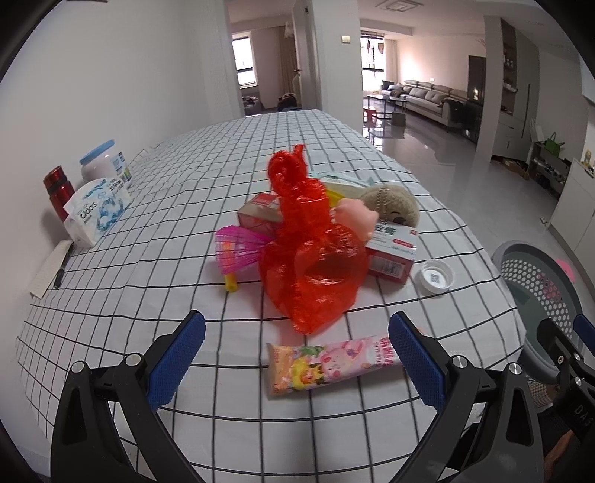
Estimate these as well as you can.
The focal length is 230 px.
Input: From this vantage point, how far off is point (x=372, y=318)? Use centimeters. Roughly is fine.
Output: 19
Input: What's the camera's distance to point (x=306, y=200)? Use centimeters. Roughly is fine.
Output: 18
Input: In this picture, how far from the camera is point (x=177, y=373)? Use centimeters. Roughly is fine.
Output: 7
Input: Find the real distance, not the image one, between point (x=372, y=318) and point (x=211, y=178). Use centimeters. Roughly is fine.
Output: 41
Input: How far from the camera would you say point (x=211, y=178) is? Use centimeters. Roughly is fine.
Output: 44
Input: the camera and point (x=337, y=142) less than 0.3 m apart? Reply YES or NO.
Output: NO
